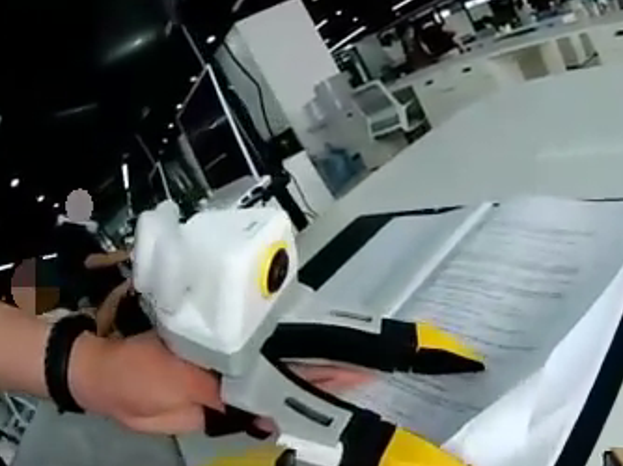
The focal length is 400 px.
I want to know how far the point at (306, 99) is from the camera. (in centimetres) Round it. Its depth is about 456 centimetres.
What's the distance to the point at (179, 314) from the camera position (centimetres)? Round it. The depth is 18 centimetres.
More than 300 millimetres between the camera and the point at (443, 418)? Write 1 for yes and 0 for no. 0
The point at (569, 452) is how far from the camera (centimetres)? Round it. 14 centimetres, roughly.
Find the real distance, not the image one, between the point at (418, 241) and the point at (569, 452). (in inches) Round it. Best guess: 12 inches.
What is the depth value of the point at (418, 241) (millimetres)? It's 430 millimetres away.
